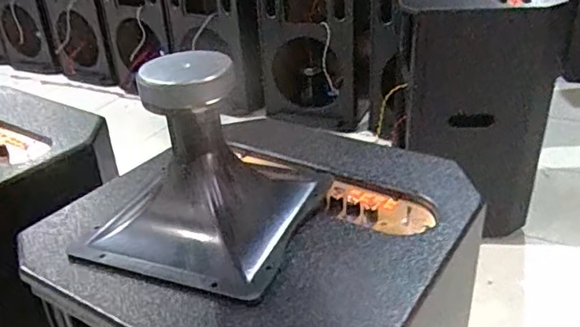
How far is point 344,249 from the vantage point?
480 millimetres

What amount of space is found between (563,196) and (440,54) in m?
0.647

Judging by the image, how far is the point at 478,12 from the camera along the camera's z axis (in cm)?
116.1

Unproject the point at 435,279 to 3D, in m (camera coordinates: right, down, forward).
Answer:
(0.116, 0.093, 0.442)

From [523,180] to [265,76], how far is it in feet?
3.579

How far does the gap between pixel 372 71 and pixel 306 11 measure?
307mm

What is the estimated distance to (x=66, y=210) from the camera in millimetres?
545

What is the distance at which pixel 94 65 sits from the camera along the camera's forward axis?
240.9cm

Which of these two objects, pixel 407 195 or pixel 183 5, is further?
pixel 183 5

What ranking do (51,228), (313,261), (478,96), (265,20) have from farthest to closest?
(265,20) > (478,96) > (51,228) > (313,261)

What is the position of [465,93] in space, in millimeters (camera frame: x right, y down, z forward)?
(396, -159, 1240)

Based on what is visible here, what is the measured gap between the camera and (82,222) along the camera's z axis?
523 millimetres

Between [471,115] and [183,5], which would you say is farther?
[183,5]

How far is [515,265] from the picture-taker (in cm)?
131.4

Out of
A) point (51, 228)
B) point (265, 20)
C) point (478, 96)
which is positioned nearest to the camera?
point (51, 228)

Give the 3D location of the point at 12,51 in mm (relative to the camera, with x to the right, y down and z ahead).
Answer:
(-1279, -516, 2531)

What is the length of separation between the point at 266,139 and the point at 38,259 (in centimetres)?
29.4

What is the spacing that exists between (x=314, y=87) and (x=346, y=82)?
128 millimetres

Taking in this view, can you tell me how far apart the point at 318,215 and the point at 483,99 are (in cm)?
85.3

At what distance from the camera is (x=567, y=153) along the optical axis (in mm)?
1745

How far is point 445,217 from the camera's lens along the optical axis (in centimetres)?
51.3

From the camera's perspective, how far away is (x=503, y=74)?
3.967ft

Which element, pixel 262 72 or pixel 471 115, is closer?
pixel 471 115
